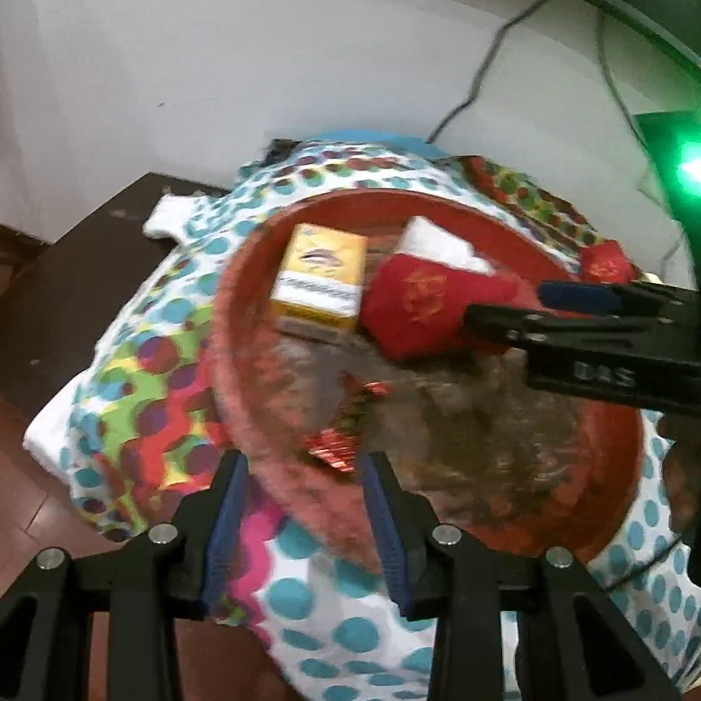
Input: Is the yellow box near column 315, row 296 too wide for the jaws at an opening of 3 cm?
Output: yes
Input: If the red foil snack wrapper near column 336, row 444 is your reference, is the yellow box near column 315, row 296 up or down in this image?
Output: up
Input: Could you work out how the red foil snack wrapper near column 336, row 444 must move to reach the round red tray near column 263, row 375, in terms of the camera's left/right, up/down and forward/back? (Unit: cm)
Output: 4.1 cm to the left, 3.3 cm up and 3.9 cm forward
